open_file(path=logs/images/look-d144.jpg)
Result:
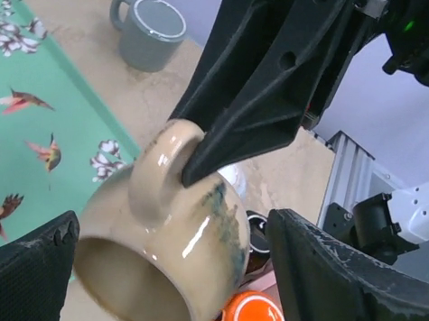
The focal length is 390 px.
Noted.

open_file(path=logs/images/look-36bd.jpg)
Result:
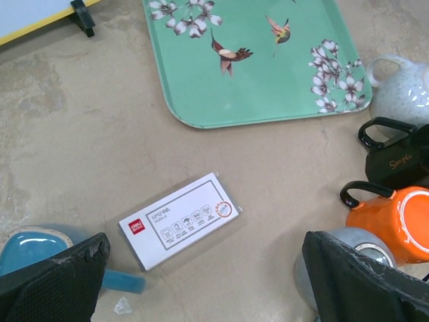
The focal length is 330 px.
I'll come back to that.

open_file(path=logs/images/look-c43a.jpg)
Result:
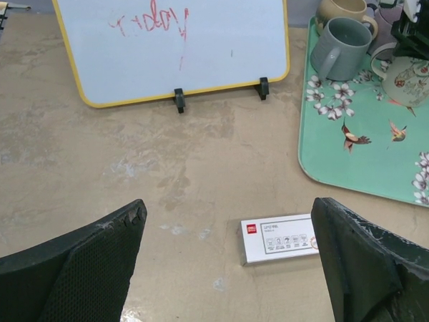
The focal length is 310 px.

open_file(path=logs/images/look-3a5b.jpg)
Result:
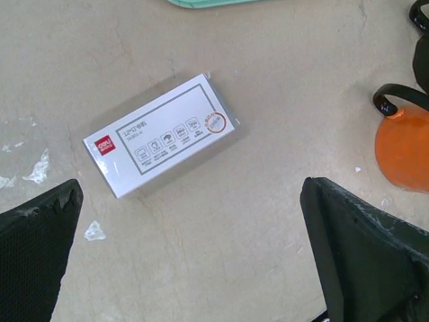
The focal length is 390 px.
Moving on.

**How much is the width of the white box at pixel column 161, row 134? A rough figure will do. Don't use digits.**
Five centimetres.

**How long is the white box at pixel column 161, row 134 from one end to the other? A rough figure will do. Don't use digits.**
Eleven centimetres.

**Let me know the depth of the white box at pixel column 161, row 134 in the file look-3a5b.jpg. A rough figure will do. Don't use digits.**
Thirty-one centimetres.

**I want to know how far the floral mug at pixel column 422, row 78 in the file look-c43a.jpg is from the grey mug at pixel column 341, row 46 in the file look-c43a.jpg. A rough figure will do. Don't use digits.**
Seventeen centimetres.

